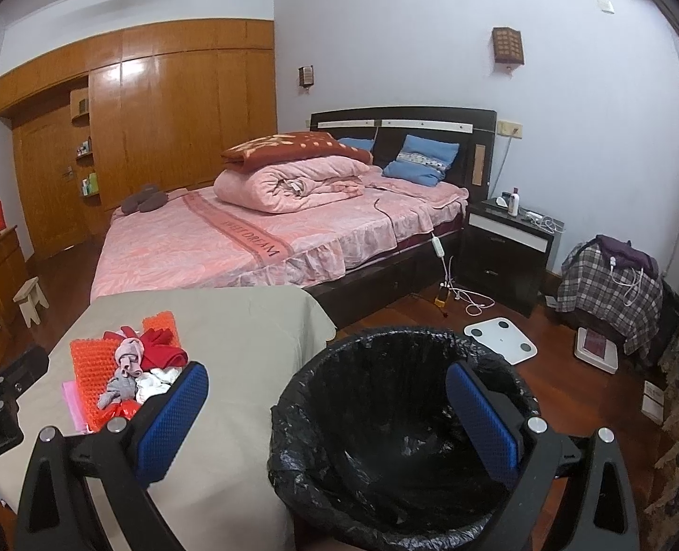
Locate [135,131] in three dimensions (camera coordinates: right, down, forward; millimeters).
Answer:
(-2171, -1586, 2239)

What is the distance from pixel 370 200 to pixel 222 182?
80.4cm

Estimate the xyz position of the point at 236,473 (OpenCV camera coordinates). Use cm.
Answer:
(-11.4, 22.1, 25.1)

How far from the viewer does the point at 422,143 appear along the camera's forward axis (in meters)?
1.71

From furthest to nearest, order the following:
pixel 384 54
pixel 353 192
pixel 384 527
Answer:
pixel 384 54
pixel 353 192
pixel 384 527

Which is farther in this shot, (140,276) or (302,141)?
(302,141)

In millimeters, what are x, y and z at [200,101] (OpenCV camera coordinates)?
(-1551, -2003, 2574)

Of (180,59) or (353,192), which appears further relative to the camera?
(180,59)

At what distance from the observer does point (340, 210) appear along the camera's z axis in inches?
51.32

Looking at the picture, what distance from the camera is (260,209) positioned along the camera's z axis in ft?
4.09

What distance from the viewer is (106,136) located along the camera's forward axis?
2.04 meters

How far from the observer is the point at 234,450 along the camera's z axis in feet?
0.91

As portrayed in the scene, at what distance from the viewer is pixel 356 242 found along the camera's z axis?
1154mm

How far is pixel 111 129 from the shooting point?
6.696 ft

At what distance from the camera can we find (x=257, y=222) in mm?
1175

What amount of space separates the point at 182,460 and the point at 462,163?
1875mm

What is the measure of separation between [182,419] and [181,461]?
273 millimetres

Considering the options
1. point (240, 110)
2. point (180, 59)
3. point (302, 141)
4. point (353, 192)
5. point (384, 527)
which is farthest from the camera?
point (240, 110)

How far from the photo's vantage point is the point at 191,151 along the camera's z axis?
277.0cm

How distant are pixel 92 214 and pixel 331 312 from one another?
3.18 m

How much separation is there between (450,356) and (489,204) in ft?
4.29

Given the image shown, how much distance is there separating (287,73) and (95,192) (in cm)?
260.8

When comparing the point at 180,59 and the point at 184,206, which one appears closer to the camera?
the point at 184,206
